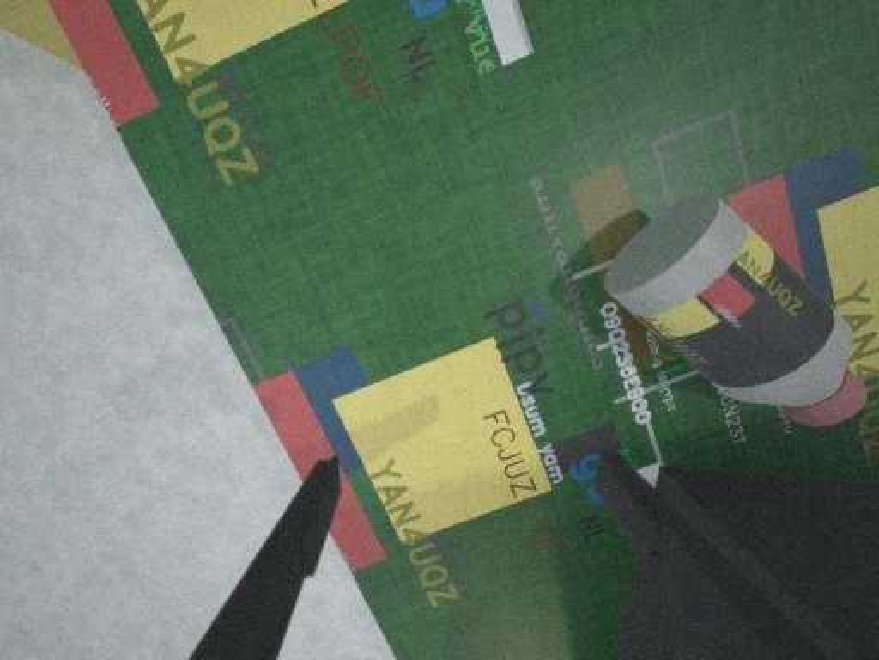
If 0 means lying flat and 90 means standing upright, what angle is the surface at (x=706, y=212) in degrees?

around 89 deg

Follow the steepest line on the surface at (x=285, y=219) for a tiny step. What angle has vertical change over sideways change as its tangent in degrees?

around 0 deg

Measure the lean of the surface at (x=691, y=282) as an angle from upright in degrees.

around 67 deg

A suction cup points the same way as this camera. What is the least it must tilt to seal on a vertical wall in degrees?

around 79 deg

